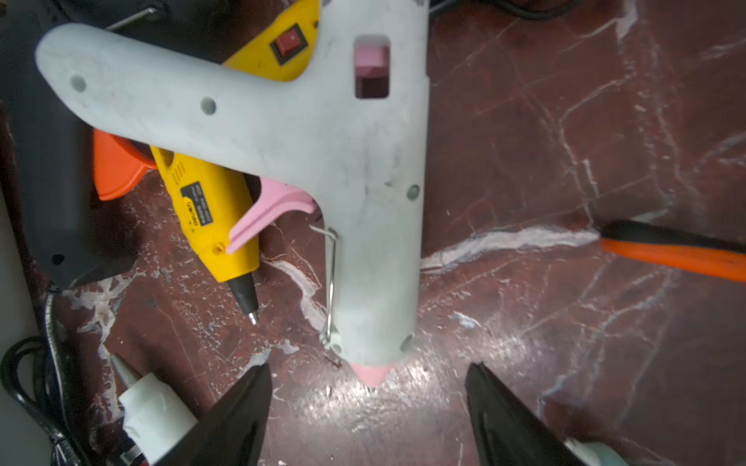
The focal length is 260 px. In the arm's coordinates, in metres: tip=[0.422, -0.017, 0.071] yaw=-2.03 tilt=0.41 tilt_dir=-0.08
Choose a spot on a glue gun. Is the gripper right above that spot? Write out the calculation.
Glue gun: at (304, 133)
Spot straight below the gripper: (373, 355)
Gap right in the picture: about -0.025 m
Gap up in the picture: about 0.082 m
Picture right, in the arm's axes = (cos(yaw), sin(yaw)) = (cos(-2.03), sin(-2.03)) = (-0.443, -0.896)
Picture up, in the arm's axes = (-sin(yaw), cos(yaw)) = (0.896, -0.443)
Move = gap right * picture right + gap up * picture up = -0.025 * (-0.443, -0.896) + 0.082 * (0.896, -0.443) = (0.085, -0.014) m
Goal = tip + move = (0.422, -0.017) + (0.085, -0.014) = (0.507, -0.031) m
Length of the move = sqrt(0.085^2 + (-0.014)^2) = 0.086 m
Lined up (within 0.02 m)? 0.086 >= 0.02, so no
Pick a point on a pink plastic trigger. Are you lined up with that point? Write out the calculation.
Pink plastic trigger: at (281, 198)
Spot straight below the gripper: (373, 355)
Gap right in the picture: about -0.044 m
Gap up in the picture: about 0.061 m
Picture right, in the arm's axes = (cos(yaw), sin(yaw)) = (cos(-2.03), sin(-2.03)) = (-0.443, -0.896)
Picture up, in the arm's axes = (-sin(yaw), cos(yaw)) = (0.896, -0.443)
Move = gap right * picture right + gap up * picture up = -0.044 * (-0.443, -0.896) + 0.061 * (0.896, -0.443) = (0.074, 0.012) m
Goal = tip + move = (0.422, -0.017) + (0.074, 0.012) = (0.496, -0.005) m
Length of the move = sqrt(0.074^2 + 0.012^2) = 0.075 m
Lined up (within 0.02 m)? 0.075 >= 0.02, so no
